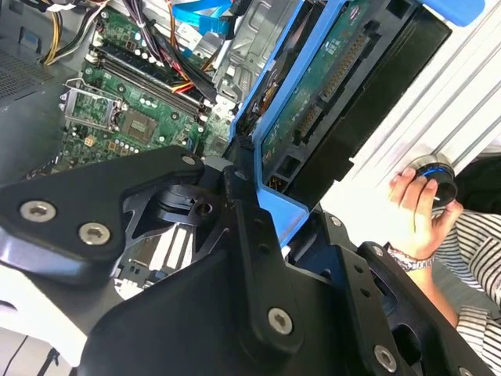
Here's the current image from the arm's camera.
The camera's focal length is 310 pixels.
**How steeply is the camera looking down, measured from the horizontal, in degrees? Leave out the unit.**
58

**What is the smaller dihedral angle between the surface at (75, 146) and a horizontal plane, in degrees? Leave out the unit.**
3

